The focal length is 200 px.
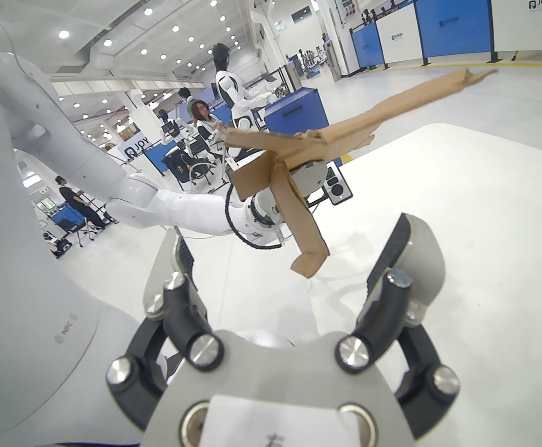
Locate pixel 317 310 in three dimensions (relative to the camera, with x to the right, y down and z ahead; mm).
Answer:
(73, 175, 369)

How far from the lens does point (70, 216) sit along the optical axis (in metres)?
4.35

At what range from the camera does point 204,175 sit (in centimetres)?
397.6

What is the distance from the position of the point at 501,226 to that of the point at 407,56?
544.7cm

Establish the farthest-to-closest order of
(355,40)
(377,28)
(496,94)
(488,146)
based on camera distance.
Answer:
(355,40), (377,28), (496,94), (488,146)

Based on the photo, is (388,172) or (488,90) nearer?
(388,172)

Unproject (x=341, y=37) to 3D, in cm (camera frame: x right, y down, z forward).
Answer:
(162.8, -461.3, 509.4)

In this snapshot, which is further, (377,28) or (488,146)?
(377,28)

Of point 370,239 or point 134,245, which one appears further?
point 134,245

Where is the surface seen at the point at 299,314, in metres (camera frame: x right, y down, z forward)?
(0.122, 0.549, 1.110)

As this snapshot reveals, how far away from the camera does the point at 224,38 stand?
580.2 centimetres

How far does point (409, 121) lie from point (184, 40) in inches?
259.25

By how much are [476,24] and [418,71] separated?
111.9 cm

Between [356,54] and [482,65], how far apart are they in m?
3.43

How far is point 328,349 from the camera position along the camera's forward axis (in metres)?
0.06

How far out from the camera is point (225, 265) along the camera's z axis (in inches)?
65.97

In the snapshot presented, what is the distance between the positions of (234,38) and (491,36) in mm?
6116

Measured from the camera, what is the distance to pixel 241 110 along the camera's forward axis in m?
2.03

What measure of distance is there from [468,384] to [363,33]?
691.3 centimetres

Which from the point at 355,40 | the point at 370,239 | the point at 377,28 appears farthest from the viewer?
the point at 355,40

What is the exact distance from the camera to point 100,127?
5215 millimetres

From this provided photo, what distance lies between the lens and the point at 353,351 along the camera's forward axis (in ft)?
0.19

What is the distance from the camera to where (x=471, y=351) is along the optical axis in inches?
9.41
